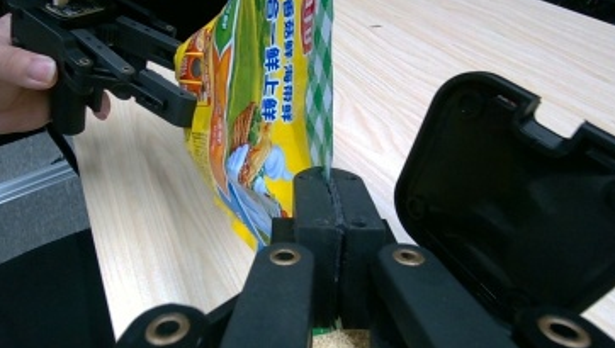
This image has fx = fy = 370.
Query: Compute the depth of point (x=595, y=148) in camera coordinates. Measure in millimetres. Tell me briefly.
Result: Seen from the camera, point (x=595, y=148) lies at a depth of 96 mm.
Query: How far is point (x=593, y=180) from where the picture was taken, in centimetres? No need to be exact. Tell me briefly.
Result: Looking through the camera, point (x=593, y=180) is about 10 cm away.
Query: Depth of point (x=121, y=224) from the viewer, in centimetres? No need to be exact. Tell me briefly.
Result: The depth of point (x=121, y=224) is 28 cm.
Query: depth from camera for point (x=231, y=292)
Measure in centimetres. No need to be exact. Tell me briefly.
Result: From where the picture was taken, point (x=231, y=292) is about 24 cm away.
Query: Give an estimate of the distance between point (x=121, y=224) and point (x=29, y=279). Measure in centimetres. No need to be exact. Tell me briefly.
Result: Point (x=29, y=279) lies at a distance from point (x=121, y=224) of about 15 cm.
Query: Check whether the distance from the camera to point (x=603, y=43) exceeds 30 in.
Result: no
